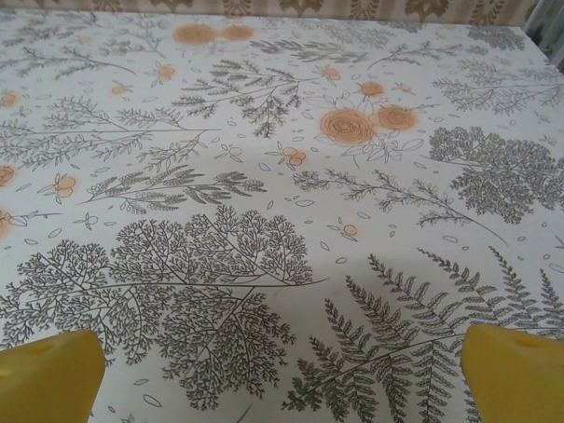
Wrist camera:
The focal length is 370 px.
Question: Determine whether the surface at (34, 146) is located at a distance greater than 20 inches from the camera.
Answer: no

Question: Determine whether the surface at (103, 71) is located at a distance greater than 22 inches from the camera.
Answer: no

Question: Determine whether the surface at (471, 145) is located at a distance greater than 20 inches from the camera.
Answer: no

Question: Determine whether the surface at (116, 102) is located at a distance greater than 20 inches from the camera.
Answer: no

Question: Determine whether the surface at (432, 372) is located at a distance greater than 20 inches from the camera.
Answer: no

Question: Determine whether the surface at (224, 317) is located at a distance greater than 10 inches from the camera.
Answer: no

